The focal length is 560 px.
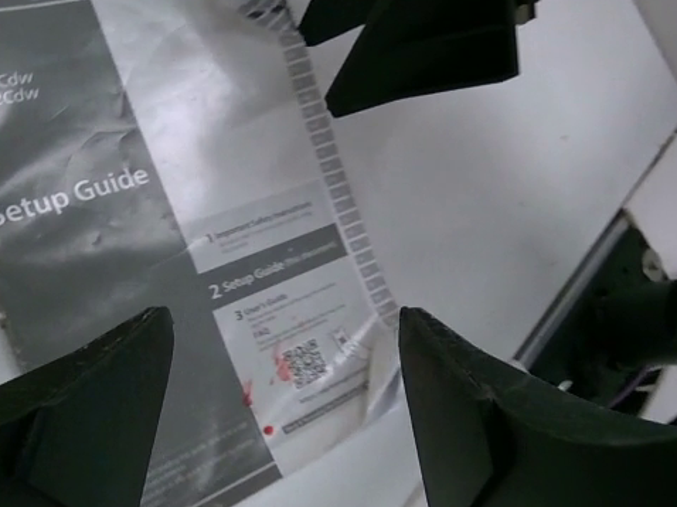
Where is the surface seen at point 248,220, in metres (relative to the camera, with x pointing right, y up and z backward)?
(-0.049, 0.018, -0.301)

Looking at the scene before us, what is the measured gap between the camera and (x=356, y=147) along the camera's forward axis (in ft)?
1.15

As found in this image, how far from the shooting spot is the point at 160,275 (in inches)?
10.56

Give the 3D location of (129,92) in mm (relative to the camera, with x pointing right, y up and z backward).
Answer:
(-107, 82, -276)

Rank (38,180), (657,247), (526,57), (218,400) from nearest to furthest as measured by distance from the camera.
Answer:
(38,180)
(218,400)
(526,57)
(657,247)

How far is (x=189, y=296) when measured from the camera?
0.28 m

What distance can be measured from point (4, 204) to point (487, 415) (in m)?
0.23

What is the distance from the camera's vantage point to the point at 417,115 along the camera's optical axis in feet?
1.26

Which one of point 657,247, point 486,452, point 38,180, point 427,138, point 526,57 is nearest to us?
point 486,452

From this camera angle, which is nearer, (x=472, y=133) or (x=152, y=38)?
(x=152, y=38)

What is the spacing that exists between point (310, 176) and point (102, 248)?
127mm

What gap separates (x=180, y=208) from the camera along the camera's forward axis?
0.919 ft

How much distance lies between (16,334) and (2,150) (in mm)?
83

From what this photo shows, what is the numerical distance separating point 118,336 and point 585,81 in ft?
1.66

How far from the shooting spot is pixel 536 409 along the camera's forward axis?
7.9 centimetres

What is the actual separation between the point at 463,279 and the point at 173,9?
24.6 centimetres

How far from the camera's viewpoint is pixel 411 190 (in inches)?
14.55

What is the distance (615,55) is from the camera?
544mm

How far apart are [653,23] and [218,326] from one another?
1.844ft

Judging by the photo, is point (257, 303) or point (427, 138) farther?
point (427, 138)

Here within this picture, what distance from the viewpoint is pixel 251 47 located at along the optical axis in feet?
1.05

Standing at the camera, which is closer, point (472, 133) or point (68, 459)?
point (68, 459)

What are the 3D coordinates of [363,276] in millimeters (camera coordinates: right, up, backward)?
(14, -14, -336)
